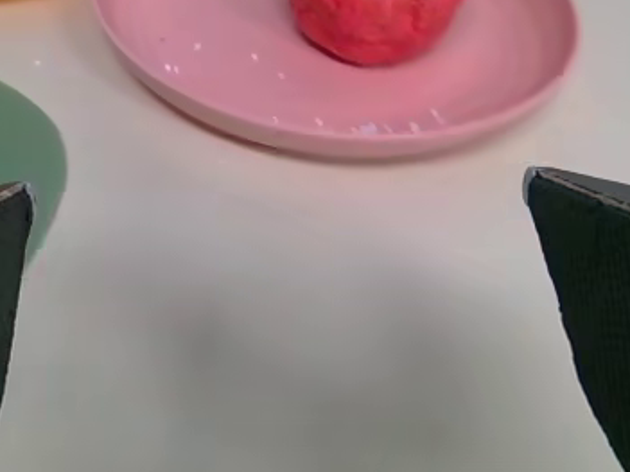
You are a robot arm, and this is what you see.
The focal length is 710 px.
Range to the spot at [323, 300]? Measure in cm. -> about 20.3 cm
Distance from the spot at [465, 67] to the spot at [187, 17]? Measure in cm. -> about 11.0 cm
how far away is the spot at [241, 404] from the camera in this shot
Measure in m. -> about 0.179 m
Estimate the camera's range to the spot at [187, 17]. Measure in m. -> about 0.278 m
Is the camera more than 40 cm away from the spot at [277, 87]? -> no
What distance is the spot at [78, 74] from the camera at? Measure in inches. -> about 10.0 in
